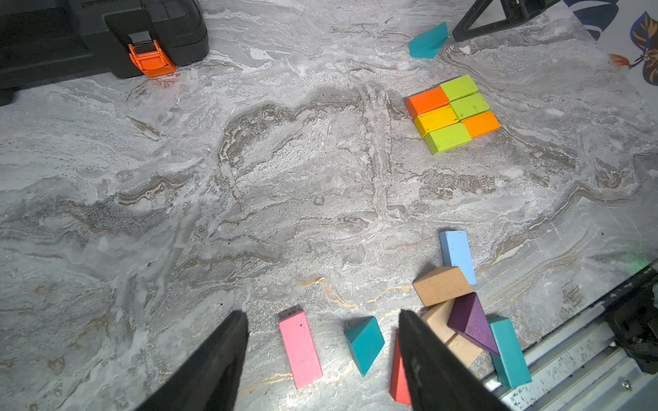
Is 30 cm more than the distance from the fingertips to the pink block at x=295, y=333? Return JSON.
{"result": true}
How far into the scene is the red block at x=401, y=396, counting from the camera? In cm, please. Return JSON.
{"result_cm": 23.8}
For the red block at x=401, y=396, what's the left/right correction for the gripper? In cm, please. Return JSON. Use signs: + is left.
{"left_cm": -8.0}
What's the horizontal offset of the purple triangle from the tool tip in this view? In cm, please. Return JSON. Positive means left.
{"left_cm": -14.7}
